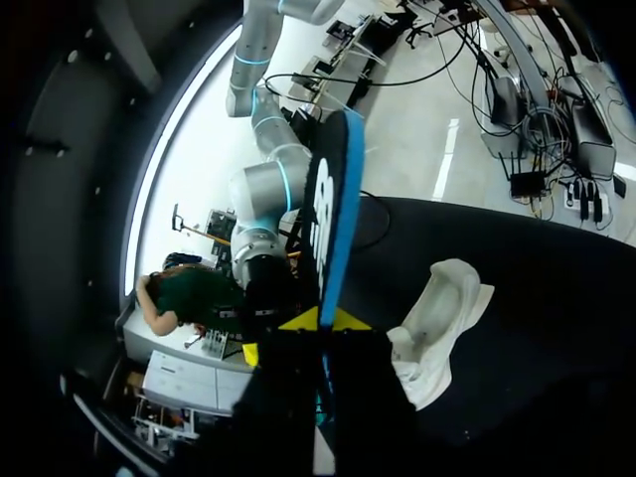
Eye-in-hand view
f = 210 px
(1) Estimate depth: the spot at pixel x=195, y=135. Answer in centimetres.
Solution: Around 256.5 cm.
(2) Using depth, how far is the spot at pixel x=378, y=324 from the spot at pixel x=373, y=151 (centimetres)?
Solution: About 222.7 cm apart.
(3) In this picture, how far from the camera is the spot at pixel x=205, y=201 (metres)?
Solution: Looks like 2.811 m.
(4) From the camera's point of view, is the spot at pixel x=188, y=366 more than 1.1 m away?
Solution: Yes.
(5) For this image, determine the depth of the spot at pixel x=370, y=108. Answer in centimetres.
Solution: Close to 270.1 cm.
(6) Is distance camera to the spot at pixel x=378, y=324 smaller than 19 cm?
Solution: No.
